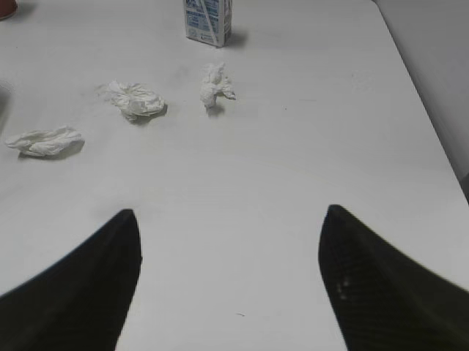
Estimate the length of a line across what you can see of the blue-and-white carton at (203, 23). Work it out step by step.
True size ≈ 6.9 cm
Edges: (185, 23), (231, 23)
Size in pixels = 231 - 185 = 46 px
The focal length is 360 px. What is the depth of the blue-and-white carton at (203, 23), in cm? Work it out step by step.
Depth = focal length * true size / size in pixels = 360 * 6.9 / 46 = 54.0 cm
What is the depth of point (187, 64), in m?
0.513
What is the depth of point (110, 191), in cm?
37.6
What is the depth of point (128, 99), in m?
0.456
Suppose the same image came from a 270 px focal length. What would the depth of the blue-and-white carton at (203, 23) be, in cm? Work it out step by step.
Depth = focal length * true size / size in pixels = 270 * 6.9 / 46 = 40.5 cm
